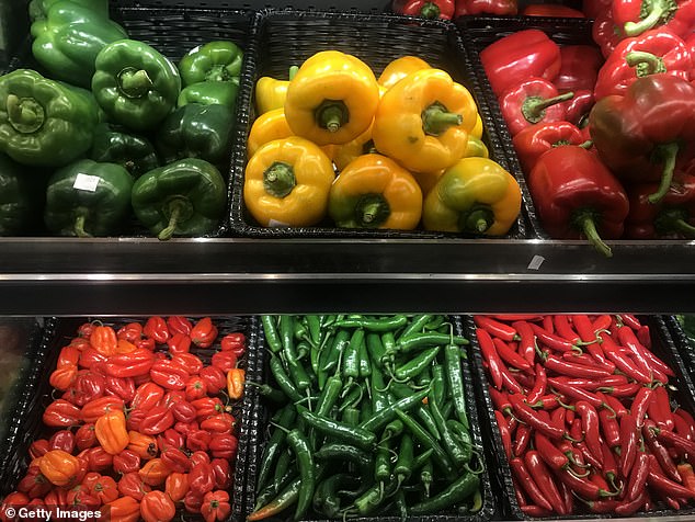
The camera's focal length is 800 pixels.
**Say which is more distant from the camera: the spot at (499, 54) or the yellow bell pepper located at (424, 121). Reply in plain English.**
Looks like the spot at (499, 54).

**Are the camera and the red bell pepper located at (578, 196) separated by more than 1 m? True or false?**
False.

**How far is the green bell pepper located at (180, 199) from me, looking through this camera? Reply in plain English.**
About 0.692 m.

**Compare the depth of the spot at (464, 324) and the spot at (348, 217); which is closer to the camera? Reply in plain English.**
Going with the spot at (348, 217).

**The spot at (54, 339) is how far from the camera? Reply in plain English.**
That's 0.975 m.

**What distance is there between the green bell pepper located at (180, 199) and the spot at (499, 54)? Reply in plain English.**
It comes to 0.474 m.

